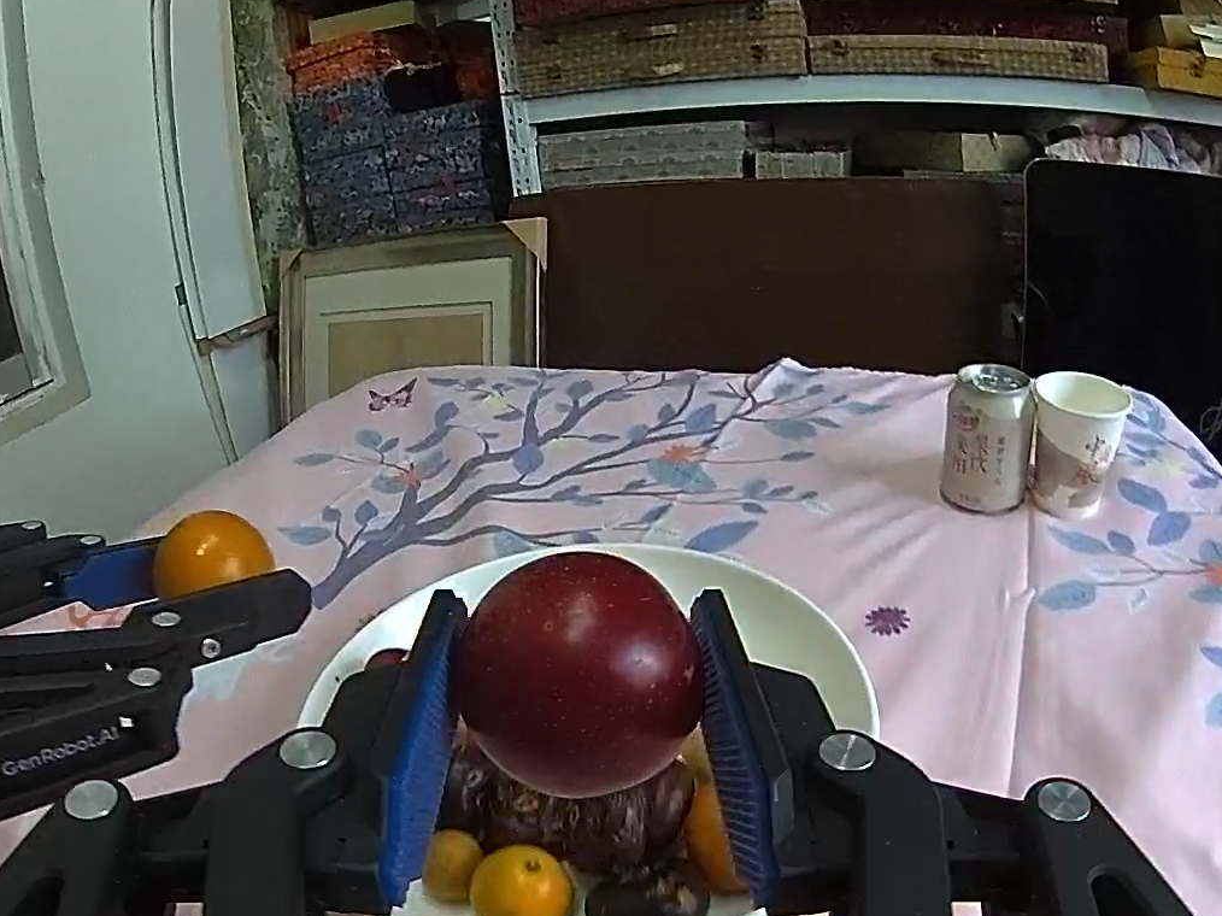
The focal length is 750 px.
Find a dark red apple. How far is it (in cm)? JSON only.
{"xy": [573, 670], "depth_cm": 9.7}
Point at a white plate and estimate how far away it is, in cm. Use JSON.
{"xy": [787, 633], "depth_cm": 34.7}
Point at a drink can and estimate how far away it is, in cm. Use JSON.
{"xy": [987, 421], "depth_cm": 43.5}
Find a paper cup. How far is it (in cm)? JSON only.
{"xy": [1081, 410], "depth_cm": 41.9}
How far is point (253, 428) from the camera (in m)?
1.637
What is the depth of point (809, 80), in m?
1.113
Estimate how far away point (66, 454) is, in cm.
118.6
